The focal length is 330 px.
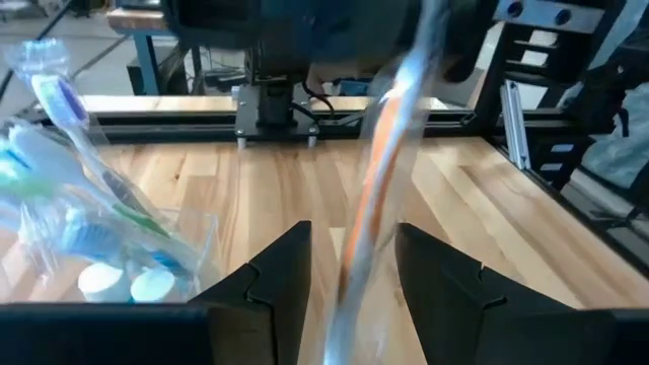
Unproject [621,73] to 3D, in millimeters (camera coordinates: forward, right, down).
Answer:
(569, 515, -196)

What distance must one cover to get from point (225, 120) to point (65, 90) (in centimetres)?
35.4

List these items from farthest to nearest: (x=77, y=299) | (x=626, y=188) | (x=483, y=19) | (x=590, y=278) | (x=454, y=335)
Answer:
(x=626, y=188), (x=590, y=278), (x=77, y=299), (x=483, y=19), (x=454, y=335)

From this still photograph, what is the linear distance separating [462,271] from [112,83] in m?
3.377

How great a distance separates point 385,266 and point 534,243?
18.3 centimetres

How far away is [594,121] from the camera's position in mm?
614

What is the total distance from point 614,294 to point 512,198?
6.11 inches

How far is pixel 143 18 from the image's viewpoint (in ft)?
4.074

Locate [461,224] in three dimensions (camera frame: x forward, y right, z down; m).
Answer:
(0.388, 0.160, 0.046)

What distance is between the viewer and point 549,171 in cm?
65.1

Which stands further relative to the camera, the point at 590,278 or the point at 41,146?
the point at 590,278

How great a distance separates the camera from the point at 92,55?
10.632 feet

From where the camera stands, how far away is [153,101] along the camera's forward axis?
593mm

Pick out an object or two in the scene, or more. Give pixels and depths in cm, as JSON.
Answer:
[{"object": "wrapped toothbrush", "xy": [380, 183], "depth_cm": 8.4}]

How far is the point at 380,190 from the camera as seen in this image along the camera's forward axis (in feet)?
0.277

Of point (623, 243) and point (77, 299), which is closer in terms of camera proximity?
point (77, 299)

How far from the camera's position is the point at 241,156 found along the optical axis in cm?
47.5

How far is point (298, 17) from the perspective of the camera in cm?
12.9
